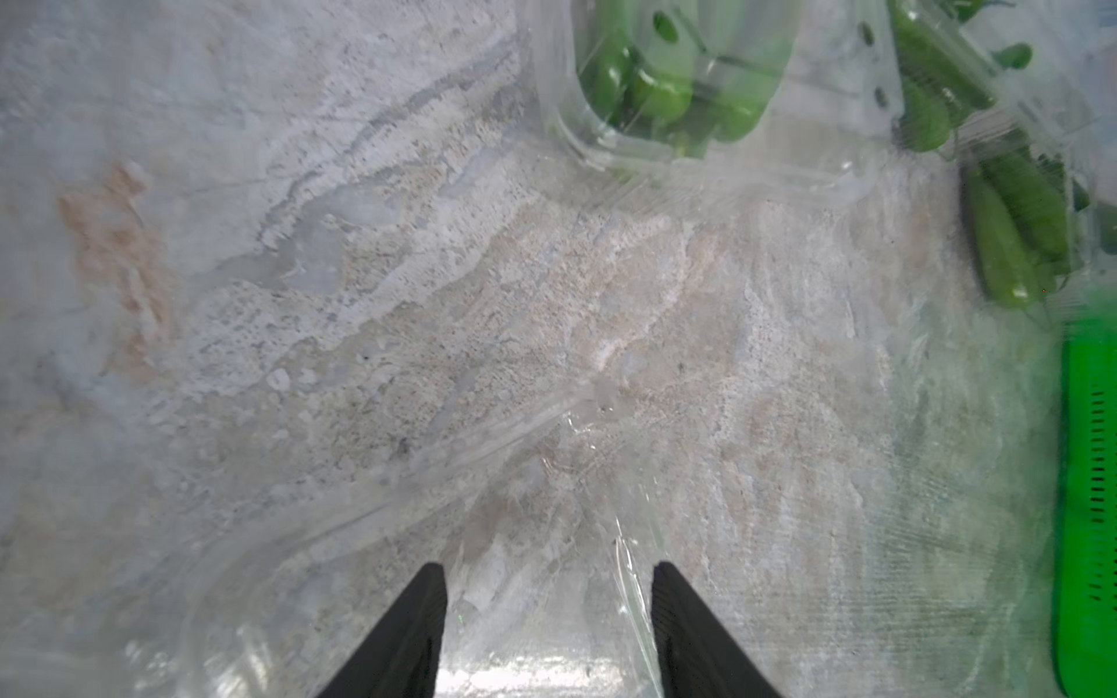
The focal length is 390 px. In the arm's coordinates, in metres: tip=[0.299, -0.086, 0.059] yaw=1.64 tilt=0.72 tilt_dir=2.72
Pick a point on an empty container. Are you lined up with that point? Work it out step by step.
Empty container: at (374, 513)
Spot straight below the gripper: (500, 529)
Error right in the image: about -0.040 m
Error up in the image: about 0.009 m
Image right, in the arm's axes = (cos(yaw), sin(yaw)) = (cos(1.64), sin(1.64)) = (-0.069, 0.998)
Image up, in the arm's axes = (-sin(yaw), cos(yaw)) = (-0.998, -0.069)
Move = error right * image right + error up * image up = -0.040 * (-0.069, 0.998) + 0.009 * (-0.998, -0.069) = (-0.006, -0.041) m
Goal = tip + move = (0.299, -0.086) + (-0.006, -0.041) = (0.293, -0.127) m
Distance to move = sqrt((-0.006)^2 + (-0.041)^2) = 0.041 m
Lined up (within 0.02 m)? 0.041 >= 0.02, so no
